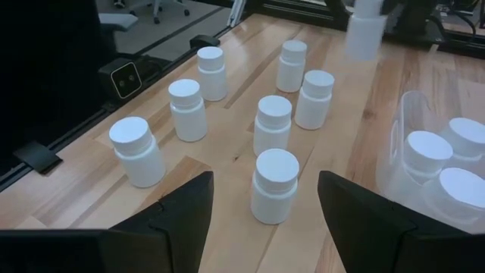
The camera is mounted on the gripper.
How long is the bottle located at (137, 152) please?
About 3.0 inches.
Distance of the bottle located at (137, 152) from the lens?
About 9.1 inches.
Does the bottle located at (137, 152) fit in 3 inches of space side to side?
Yes.
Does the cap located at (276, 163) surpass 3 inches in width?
No.
